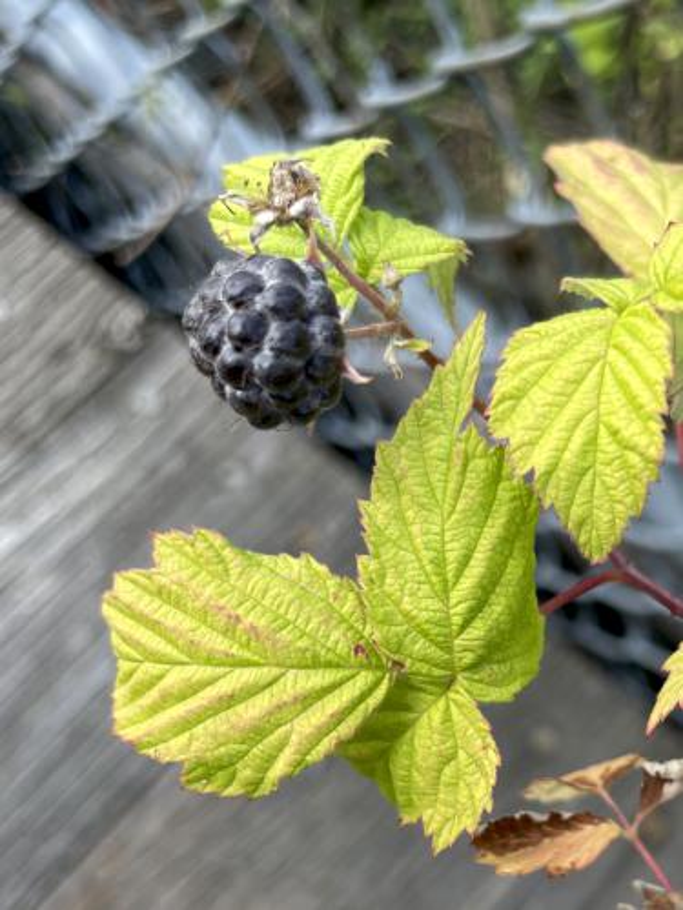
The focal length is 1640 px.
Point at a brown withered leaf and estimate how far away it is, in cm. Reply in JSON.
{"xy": [543, 841], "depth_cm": 15.4}
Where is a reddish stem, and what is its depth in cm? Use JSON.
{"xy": [636, 841], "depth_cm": 15.6}
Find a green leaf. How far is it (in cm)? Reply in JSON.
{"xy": [445, 601], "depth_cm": 14.7}
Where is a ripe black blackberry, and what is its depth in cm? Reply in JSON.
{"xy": [268, 339], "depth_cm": 13.4}
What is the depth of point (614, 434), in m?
0.139
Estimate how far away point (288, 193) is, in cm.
13.3
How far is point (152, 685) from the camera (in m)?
0.148
